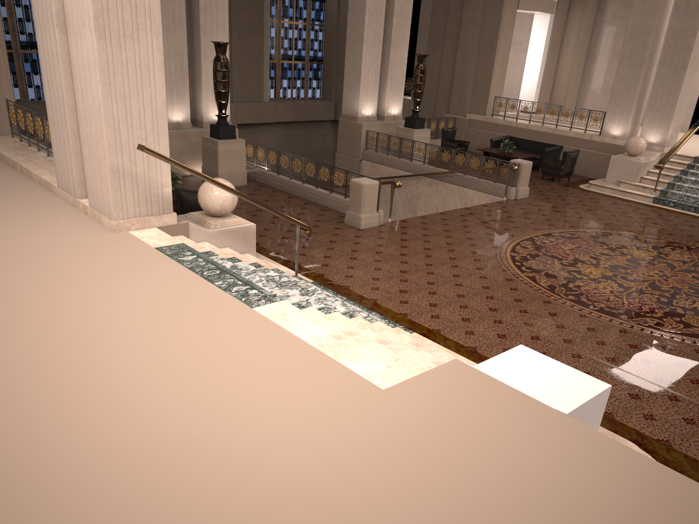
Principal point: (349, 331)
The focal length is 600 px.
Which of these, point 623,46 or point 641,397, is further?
point 623,46

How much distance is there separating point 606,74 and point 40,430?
2320cm

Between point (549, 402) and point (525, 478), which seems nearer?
point (525, 478)

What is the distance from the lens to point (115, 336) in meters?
4.41

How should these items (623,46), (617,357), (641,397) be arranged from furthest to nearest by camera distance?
(623,46), (617,357), (641,397)

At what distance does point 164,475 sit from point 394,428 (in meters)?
1.33

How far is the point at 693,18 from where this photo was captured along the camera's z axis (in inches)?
557

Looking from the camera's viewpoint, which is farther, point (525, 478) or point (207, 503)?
point (525, 478)

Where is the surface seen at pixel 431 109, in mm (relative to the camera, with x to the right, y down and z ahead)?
(2830, -7625, 20693)

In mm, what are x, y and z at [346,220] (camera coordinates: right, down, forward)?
(-56, -2005, 10926)

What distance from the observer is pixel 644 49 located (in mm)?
15089

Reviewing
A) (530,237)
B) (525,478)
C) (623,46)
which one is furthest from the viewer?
(623,46)

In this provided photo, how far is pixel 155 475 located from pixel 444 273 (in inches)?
258

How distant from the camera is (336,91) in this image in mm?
23910

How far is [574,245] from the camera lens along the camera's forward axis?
10.8m

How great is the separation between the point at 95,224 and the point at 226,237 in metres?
1.53

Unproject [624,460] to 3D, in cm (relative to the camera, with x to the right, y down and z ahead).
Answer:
(160, 75, 349)

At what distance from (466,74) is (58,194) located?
15.1 m

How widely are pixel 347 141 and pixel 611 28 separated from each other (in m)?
11.2

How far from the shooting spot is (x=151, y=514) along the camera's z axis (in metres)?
2.85

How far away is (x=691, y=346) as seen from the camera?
23.7 ft

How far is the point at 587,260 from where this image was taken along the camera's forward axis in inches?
394

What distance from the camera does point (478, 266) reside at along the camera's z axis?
30.7 feet
